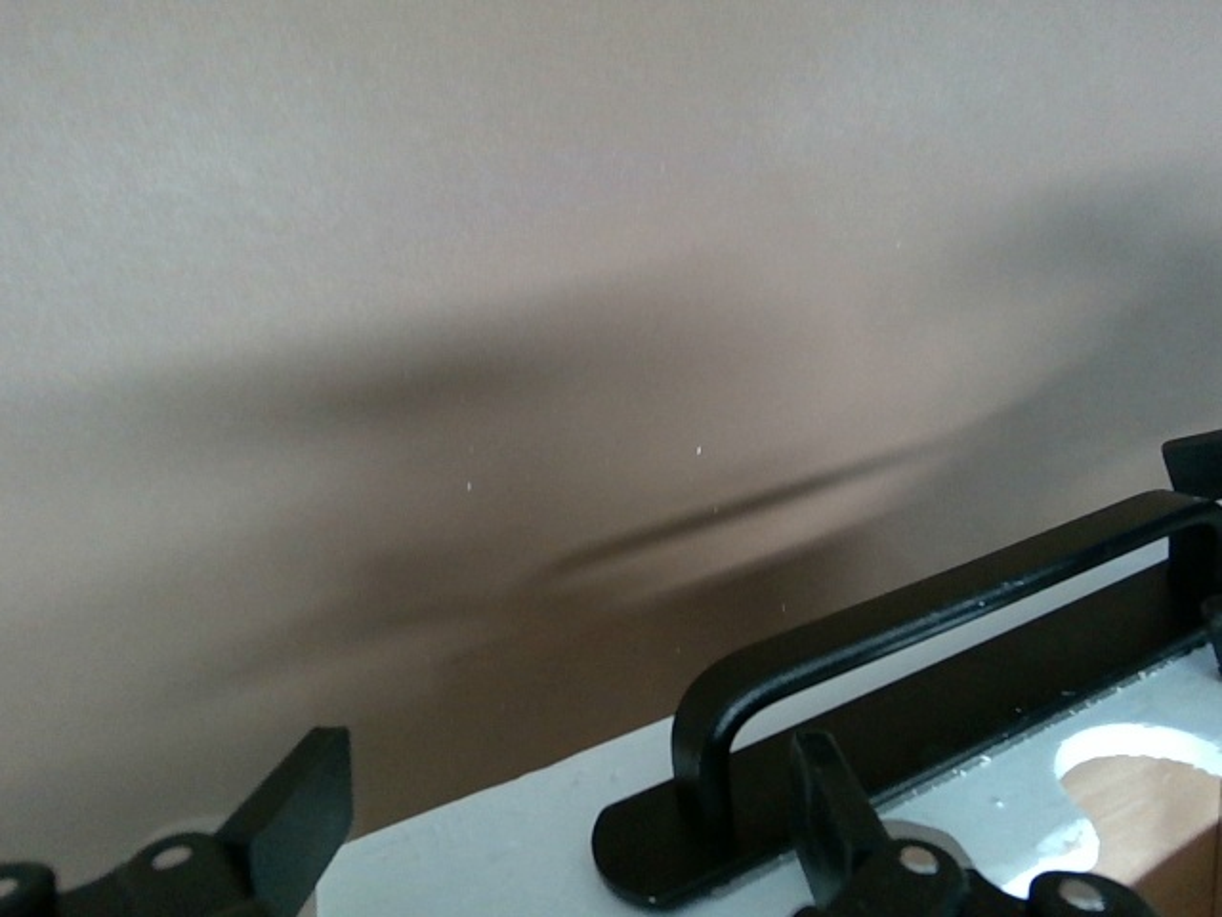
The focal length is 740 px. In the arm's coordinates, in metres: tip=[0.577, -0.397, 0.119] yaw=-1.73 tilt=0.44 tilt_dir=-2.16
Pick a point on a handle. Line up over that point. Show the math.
Handle: pixel (787, 663)
Going straight down, the gripper lands at: (455, 551)
Error right in the picture ≈ 0.039 m
Error up in the picture ≈ 0.024 m (measured parallel to the ground, though from here the point appears below the landing spot)
Picture right, in the arm's axes = (cos(yaw), sin(yaw)) = (cos(-1.73), sin(-1.73)) = (-0.159, -0.987)
Picture up, in the arm's axes = (-sin(yaw), cos(yaw)) = (0.987, -0.159)
Move = error right × picture right + error up × picture up = 0.039 × (-0.159, -0.987) + 0.024 × (0.987, -0.159) = (0.017, -0.042) m
New position = tip + move = (0.577, -0.397) + (0.017, -0.042) = (0.594, -0.439) m
Distance to move = √(0.017² + (-0.042)²) = 0.045 m
Lined up to begin with (within 0.02 m)? 0.045 ≥ 0.02, so no
